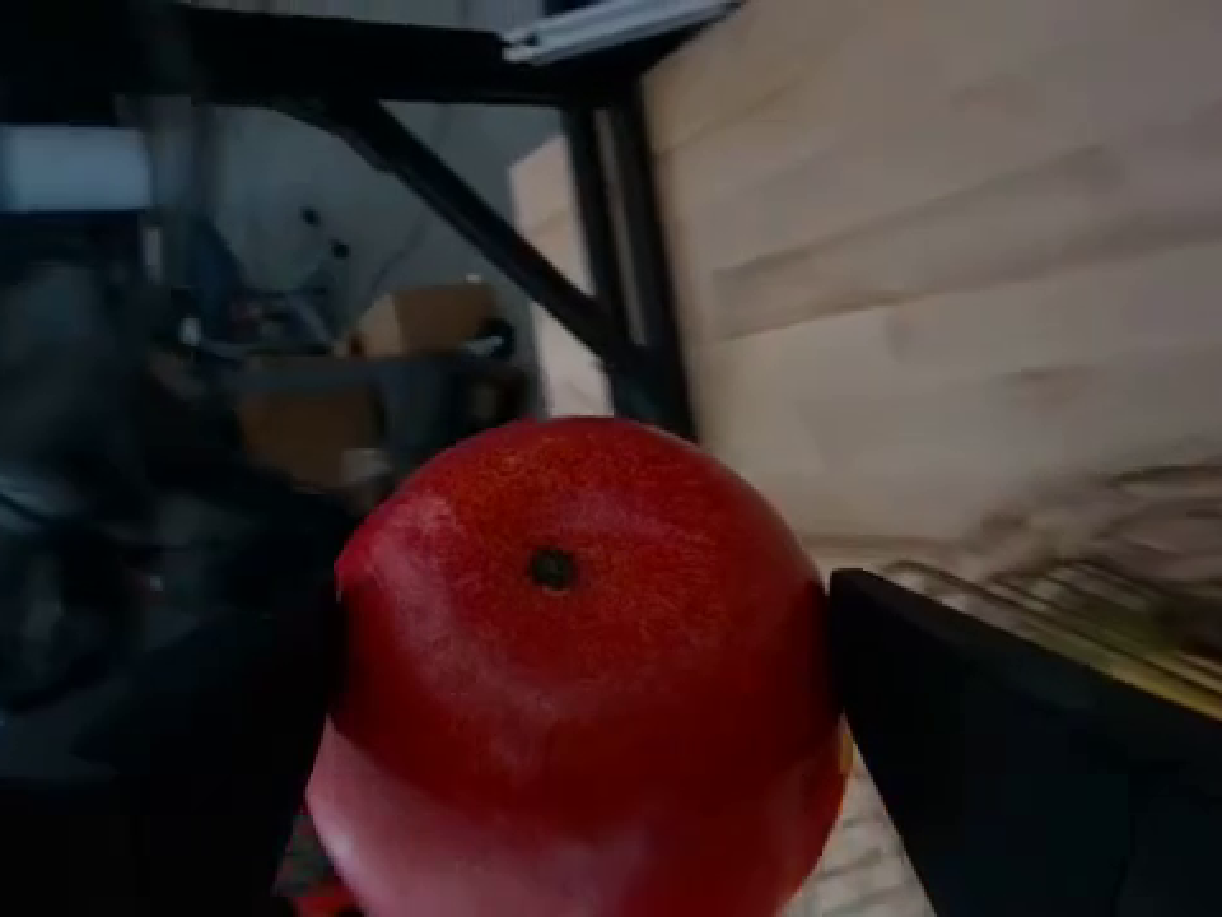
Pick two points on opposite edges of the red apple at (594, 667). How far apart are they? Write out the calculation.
Real size ~ 5.7 cm
Edge pixels: (347, 667), (826, 667)
Size in pixels = 826 - 347 = 479 px
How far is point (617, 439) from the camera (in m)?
0.111
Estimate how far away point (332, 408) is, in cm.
238.4
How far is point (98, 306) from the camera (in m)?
0.244
